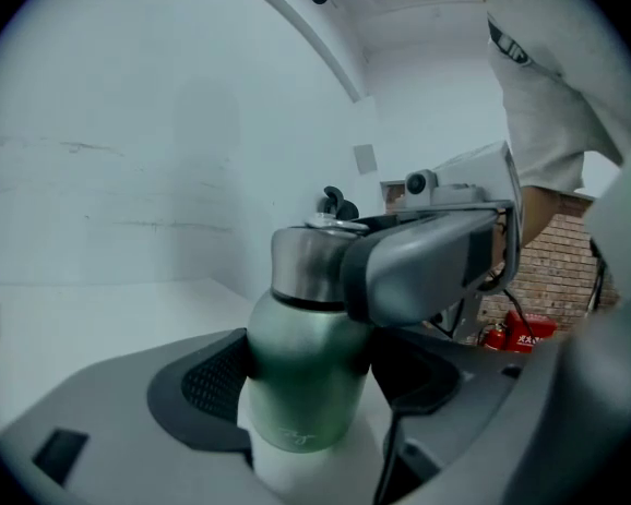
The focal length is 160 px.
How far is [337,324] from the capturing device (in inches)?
3.21

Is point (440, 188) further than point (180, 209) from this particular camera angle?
No

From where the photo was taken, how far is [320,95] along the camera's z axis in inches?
29.35

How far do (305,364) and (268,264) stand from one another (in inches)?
21.24

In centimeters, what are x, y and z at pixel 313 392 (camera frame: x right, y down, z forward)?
(-0.1, 8.7, 8.4)

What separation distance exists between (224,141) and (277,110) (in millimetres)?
304

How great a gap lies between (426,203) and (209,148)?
523 millimetres

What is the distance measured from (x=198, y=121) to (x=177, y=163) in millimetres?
138

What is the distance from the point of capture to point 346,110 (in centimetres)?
102.7

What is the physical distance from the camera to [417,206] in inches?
5.06

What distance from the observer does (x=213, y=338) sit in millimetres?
84

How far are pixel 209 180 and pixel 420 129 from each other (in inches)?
60.54

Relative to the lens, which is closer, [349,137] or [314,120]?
[314,120]

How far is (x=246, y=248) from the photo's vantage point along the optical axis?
512 millimetres

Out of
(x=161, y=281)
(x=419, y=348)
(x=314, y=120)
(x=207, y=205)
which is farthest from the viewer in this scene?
(x=314, y=120)

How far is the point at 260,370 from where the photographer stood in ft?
0.298

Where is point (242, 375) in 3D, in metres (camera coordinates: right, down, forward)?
(-0.051, 0.087, 0.095)

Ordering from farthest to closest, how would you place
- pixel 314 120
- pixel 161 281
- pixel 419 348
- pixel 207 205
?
1. pixel 314 120
2. pixel 207 205
3. pixel 161 281
4. pixel 419 348

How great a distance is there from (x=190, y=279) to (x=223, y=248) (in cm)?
12.8

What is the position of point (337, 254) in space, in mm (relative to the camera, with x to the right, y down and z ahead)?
(11, 1, 81)

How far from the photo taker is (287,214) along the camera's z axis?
65.4cm

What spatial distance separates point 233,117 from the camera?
39.7 cm

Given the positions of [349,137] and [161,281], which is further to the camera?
[349,137]
